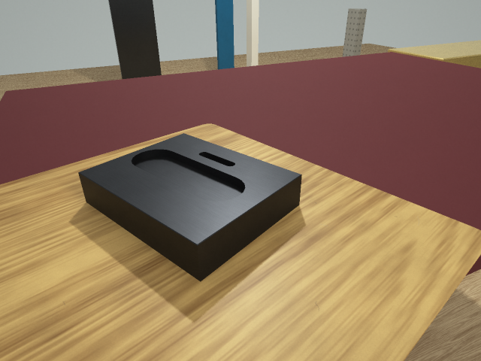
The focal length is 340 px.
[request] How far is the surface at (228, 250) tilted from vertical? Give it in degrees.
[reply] 0°
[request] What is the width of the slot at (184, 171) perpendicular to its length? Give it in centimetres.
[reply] 4.3 cm
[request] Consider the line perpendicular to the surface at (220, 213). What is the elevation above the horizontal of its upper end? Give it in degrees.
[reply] 90°
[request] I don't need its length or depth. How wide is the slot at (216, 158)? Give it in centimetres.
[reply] 0.9 cm
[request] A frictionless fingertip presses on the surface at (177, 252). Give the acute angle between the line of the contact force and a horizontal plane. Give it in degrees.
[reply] 0°
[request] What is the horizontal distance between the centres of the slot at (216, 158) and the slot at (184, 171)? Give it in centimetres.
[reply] 3.7 cm
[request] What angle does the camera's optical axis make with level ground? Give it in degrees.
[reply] 29°
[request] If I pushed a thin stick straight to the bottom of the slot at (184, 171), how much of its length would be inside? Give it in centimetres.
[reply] 0.8 cm
